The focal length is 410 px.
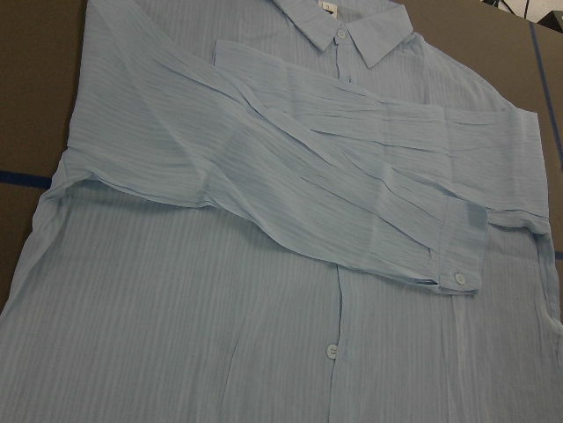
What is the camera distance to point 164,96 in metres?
0.386

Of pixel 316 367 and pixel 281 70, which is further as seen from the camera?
pixel 281 70

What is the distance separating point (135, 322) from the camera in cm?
31.7

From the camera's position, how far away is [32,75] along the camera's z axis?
0.350 m

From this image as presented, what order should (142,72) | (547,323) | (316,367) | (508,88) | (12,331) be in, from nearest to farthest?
(12,331) < (316,367) < (142,72) < (547,323) < (508,88)

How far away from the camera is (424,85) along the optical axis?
0.521 m

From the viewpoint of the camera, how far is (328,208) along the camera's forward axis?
1.341 feet

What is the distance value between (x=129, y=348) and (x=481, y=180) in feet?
1.423

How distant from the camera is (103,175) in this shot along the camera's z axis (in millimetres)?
331

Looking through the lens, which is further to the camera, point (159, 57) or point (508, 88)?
point (508, 88)

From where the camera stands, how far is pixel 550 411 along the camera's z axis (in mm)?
430

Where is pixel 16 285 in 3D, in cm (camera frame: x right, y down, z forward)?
(-19.0, 5.2, 29.2)

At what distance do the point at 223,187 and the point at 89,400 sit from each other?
196 millimetres

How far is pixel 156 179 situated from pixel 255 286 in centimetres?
12.7

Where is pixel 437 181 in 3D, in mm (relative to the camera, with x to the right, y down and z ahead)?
(180, -37, 474)

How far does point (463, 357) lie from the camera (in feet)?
1.351

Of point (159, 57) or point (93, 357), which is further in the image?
point (159, 57)

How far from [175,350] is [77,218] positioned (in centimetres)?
13.0

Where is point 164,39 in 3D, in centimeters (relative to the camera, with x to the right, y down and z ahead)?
(-11.7, -17.4, 40.7)

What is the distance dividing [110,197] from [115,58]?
0.447 ft

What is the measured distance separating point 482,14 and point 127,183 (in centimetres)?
59.2

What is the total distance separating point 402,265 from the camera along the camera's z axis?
41.9 centimetres

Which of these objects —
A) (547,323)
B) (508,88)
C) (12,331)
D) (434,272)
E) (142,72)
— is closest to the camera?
(12,331)
